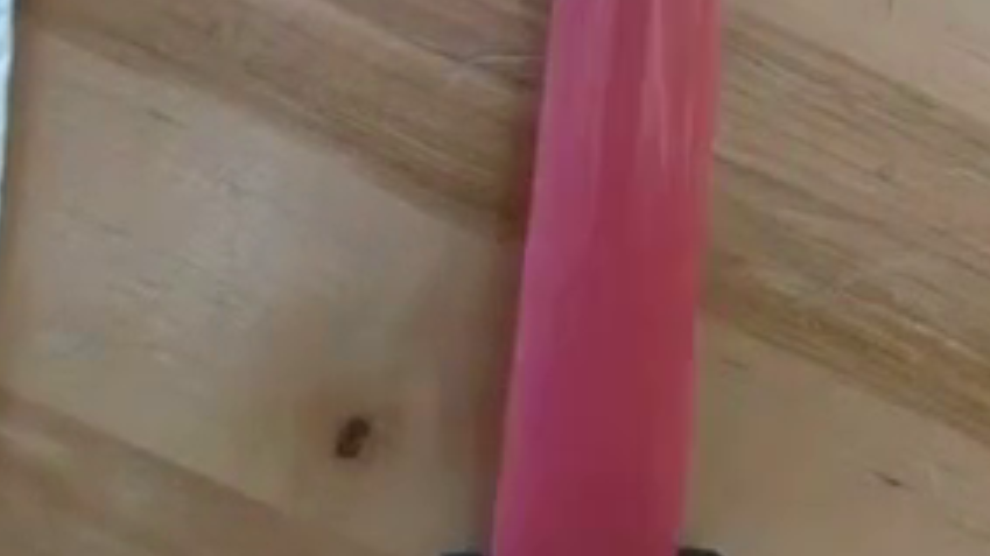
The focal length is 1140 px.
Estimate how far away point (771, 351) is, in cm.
10.2
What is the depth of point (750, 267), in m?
0.100
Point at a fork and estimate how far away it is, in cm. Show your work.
Location: (599, 400)
Endpoints: (514, 377), (691, 394)
Span in the image = √((691 - 514)² + (394 - 377)²) = 178 px
Real span ≈ 1.5 cm
Depth = focal length × real span / span in the image = 1140 × 1.5 / 178 = 9.6 cm
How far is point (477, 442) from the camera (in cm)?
10.4
